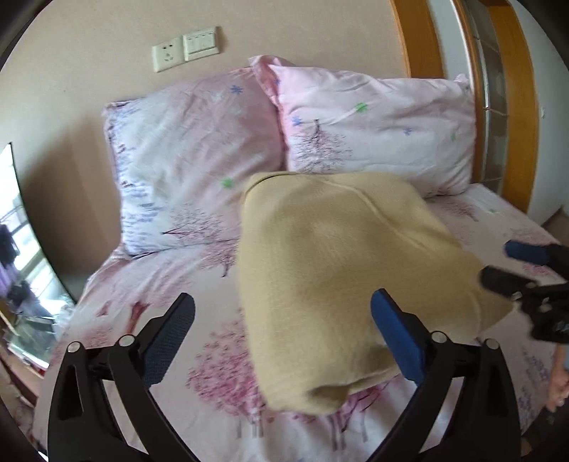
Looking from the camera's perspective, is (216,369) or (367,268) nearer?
(367,268)

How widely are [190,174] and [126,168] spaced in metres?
0.180

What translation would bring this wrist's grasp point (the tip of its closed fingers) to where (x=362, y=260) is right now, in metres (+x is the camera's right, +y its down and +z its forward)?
(0.062, -0.012, 0.032)

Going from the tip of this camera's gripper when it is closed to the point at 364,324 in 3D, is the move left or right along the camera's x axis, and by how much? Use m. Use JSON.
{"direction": "right", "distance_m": 0.046}

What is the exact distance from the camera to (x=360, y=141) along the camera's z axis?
39.1 cm

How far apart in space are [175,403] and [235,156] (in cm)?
41.8

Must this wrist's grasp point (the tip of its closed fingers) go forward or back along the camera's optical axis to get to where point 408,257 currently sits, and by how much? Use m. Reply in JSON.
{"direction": "forward", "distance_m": 0.040}

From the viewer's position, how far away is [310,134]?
1.333 feet

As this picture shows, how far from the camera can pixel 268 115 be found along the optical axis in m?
0.418

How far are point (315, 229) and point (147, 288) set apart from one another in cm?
33.5

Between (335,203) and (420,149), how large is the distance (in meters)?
0.297

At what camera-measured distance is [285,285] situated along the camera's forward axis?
155 millimetres

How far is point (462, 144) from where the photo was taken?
1.214ft

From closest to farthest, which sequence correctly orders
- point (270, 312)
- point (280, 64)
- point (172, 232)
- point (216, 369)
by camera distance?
point (270, 312) < point (216, 369) < point (280, 64) < point (172, 232)

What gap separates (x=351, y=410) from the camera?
0.479 ft

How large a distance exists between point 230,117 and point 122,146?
0.282 metres

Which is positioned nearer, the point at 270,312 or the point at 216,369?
the point at 270,312

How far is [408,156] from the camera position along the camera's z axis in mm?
386

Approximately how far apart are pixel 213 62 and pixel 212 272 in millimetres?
479

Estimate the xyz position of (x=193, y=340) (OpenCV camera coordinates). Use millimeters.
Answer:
(-118, 144, 244)

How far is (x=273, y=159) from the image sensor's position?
445mm

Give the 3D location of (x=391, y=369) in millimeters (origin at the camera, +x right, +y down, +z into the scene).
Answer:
(70, 91, 109)

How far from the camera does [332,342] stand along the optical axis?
107 millimetres

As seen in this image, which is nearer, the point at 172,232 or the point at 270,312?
the point at 270,312

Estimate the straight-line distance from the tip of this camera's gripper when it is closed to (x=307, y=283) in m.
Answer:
0.025

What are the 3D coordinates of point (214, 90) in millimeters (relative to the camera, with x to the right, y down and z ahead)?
(-141, -288, 368)

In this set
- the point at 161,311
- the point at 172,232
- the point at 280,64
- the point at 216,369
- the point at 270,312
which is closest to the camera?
the point at 270,312
